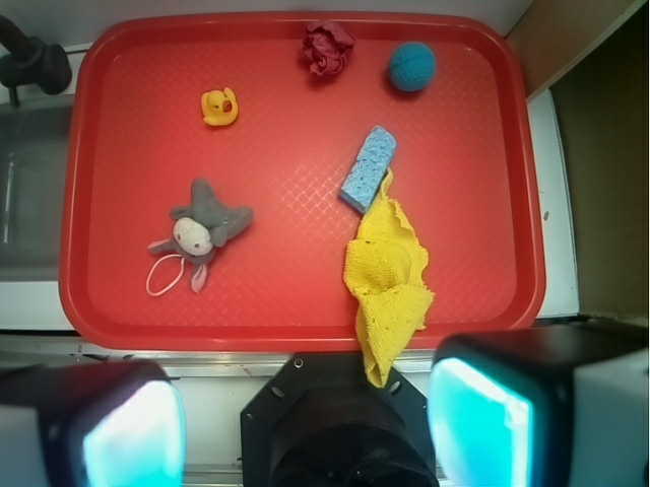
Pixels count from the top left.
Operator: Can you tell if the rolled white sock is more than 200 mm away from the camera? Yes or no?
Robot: I don't see the rolled white sock anywhere in the frame.
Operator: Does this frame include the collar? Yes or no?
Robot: No.
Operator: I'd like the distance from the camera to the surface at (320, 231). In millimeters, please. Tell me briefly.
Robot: The surface at (320, 231) is at a depth of 305 mm.
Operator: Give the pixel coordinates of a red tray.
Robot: (284, 293)
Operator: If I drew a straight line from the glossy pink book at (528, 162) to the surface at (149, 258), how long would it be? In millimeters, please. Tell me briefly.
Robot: I can't tell, because I don't see any glossy pink book.
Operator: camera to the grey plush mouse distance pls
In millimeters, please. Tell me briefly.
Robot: The estimated depth of the grey plush mouse from the camera is 271 mm.
